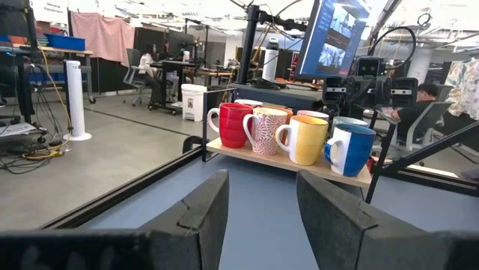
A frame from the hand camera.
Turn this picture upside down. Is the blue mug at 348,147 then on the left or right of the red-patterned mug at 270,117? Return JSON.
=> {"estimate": "left"}
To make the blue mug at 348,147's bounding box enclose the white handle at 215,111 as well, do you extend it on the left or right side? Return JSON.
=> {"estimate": "left"}
